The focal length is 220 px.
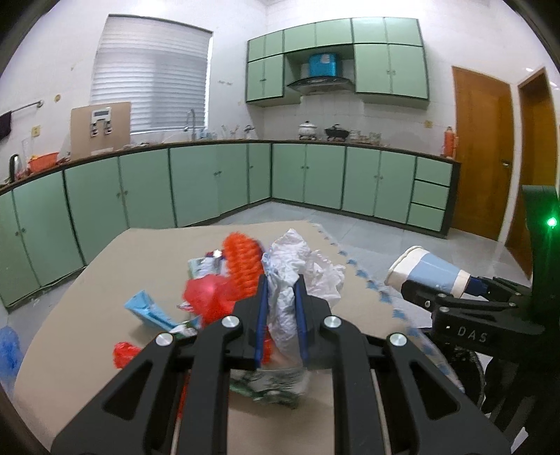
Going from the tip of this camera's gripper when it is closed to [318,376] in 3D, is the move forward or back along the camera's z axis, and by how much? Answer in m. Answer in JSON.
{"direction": "forward", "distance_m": 0.049}

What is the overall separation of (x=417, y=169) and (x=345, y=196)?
2.695ft

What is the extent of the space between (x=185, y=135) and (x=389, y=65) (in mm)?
2164

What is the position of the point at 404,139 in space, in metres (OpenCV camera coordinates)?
(1.450, -1.057, 2.078)

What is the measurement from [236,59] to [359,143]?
2035mm

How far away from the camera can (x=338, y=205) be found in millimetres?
2275

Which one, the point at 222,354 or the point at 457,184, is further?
the point at 457,184

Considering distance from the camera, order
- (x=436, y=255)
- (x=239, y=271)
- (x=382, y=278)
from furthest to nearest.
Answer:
(x=436, y=255), (x=382, y=278), (x=239, y=271)

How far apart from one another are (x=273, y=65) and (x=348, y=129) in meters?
1.306

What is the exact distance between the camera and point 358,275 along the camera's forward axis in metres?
0.345

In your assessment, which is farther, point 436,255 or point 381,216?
point 381,216

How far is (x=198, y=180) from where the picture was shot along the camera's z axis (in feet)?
5.791

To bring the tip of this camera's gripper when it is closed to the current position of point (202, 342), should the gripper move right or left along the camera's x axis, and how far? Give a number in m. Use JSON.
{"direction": "left", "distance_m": 0.027}

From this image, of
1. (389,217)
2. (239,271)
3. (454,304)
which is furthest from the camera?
(389,217)

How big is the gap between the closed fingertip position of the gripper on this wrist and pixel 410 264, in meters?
0.123

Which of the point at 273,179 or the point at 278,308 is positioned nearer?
the point at 278,308

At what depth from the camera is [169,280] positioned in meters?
0.324

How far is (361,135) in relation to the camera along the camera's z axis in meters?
2.038

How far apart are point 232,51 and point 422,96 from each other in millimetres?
2410

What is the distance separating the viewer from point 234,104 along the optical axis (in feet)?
8.132

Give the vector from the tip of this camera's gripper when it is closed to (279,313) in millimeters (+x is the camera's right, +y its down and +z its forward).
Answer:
(-1, 9, -25)

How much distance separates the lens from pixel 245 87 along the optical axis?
252.6 cm

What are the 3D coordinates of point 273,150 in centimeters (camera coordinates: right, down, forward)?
(-9.9, -97.1, 252.0)

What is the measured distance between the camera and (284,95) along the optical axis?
2.310 meters

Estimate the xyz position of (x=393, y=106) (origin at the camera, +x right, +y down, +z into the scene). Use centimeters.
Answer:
(132.9, -146.4, 200.7)

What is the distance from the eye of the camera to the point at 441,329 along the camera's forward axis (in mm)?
91

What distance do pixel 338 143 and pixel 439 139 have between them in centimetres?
125.9
